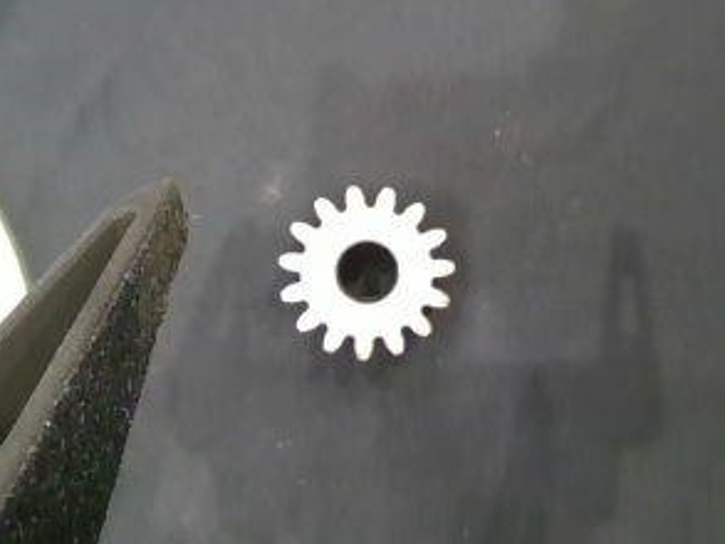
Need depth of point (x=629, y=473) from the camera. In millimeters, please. 221 millimeters.
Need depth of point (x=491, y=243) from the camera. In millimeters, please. 219 millimeters.
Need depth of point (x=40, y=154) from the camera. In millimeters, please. 219 millimeters.
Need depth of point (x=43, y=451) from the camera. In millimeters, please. 81 millimeters.
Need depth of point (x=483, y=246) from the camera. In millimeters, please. 219 millimeters.
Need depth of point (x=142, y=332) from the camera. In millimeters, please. 111 millimeters.
